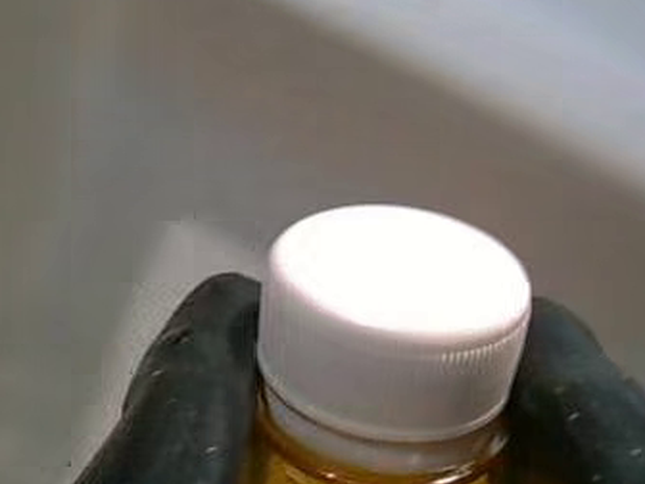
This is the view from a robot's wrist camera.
Looking through the camera, the white cap is about 7.2 centimeters away.
Edge to edge, the white cap spans 2.5 centimeters.
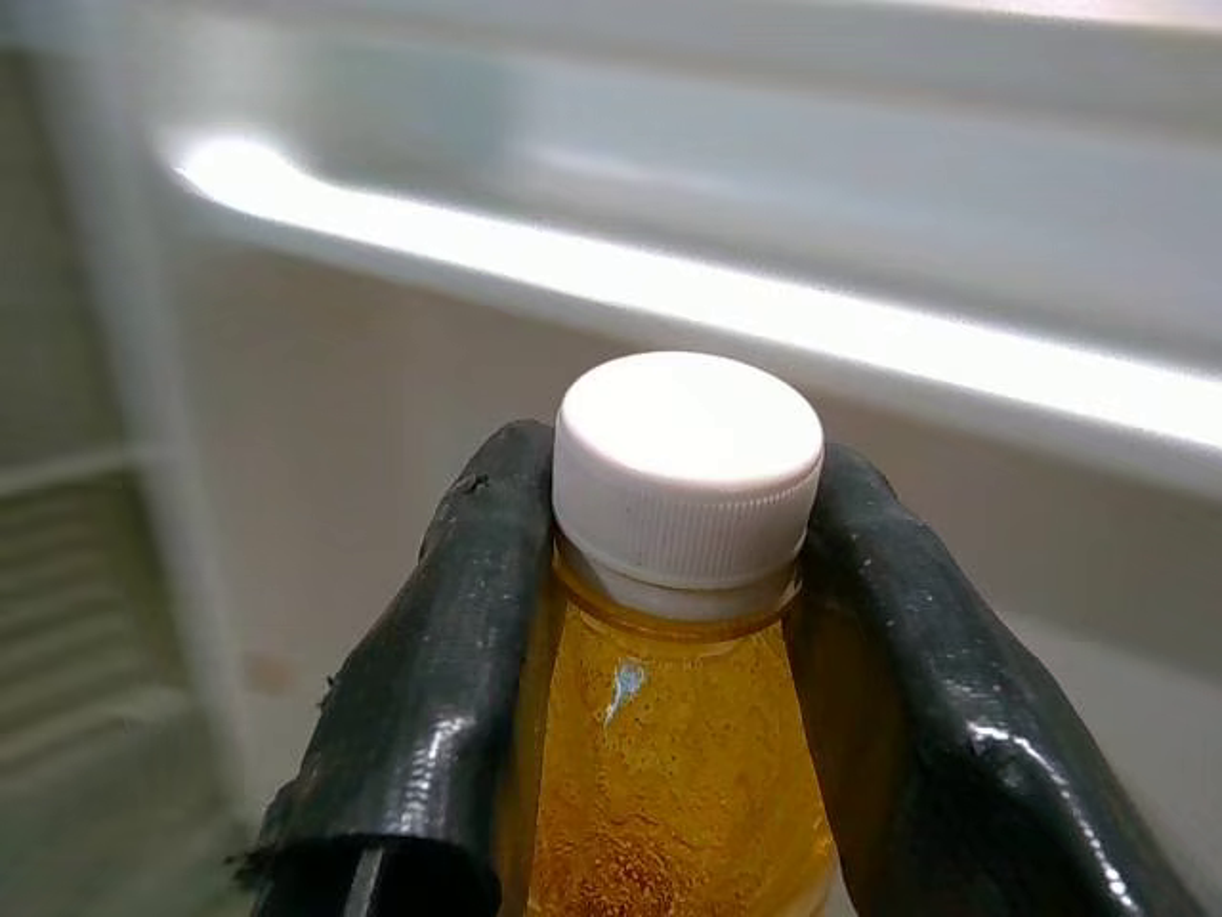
Looking through the camera, the orange juice bottle is about 9.2 centimeters away.
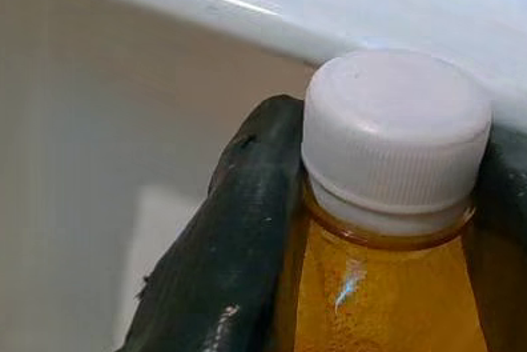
Looking through the camera, the white cap is about 7.3 centimeters away.
